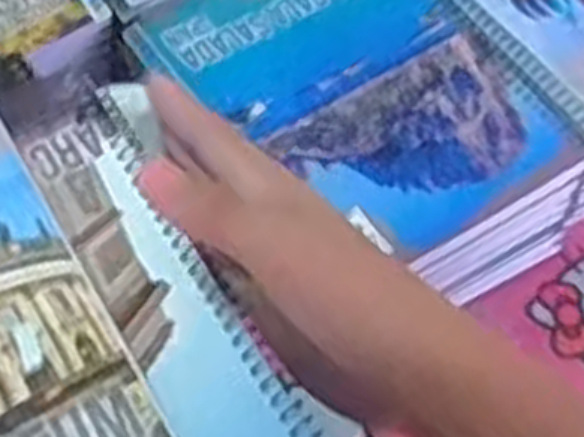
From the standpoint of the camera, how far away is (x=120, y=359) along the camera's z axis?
405 millimetres

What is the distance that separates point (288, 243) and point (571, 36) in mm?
311

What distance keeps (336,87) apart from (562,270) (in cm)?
16.7

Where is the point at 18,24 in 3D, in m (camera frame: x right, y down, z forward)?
(-0.150, -0.106, 0.642)

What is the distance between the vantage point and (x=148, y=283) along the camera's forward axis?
43.0cm

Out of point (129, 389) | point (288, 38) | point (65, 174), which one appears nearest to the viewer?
point (129, 389)

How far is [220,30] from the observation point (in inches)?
25.25

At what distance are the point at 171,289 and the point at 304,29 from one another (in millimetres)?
261

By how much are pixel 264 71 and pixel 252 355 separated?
24.8cm

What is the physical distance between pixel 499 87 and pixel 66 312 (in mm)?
303

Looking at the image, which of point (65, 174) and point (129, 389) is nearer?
point (129, 389)

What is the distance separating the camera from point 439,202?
59.4cm

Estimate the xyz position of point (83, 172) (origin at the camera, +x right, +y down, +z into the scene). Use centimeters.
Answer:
(-8.0, -1.7, 45.1)

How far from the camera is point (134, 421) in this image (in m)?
0.395

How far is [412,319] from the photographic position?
15.57 inches

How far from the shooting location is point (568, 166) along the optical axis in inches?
24.25

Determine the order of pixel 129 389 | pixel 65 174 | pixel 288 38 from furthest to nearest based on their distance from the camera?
pixel 288 38 → pixel 65 174 → pixel 129 389

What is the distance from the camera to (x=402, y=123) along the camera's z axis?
617 mm

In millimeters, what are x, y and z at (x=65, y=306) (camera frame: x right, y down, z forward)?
(-79, 31, 414)

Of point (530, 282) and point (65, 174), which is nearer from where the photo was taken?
point (65, 174)

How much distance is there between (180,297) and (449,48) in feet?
0.899

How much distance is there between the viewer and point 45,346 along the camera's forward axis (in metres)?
0.406
